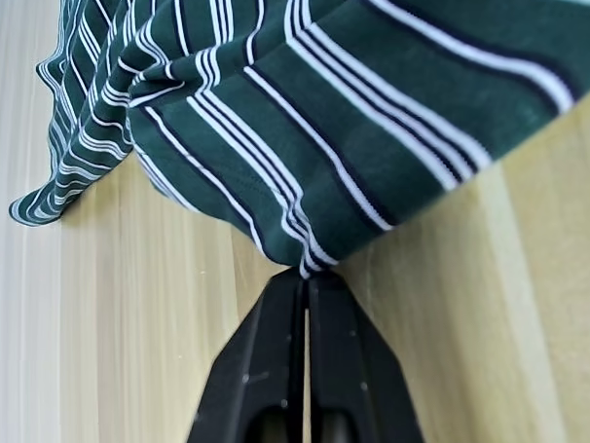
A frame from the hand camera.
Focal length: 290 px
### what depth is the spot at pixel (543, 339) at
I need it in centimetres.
Approximately 7.0 cm.

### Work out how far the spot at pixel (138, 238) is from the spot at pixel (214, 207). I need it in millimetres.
roughly 102 mm

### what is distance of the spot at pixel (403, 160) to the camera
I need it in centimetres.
Looks like 7.6 cm.

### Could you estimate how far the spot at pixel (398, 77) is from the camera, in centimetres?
7.6 cm, roughly.

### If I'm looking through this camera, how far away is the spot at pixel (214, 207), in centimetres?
Close to 11.7 cm.

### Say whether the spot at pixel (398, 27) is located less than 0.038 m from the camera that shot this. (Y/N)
N.

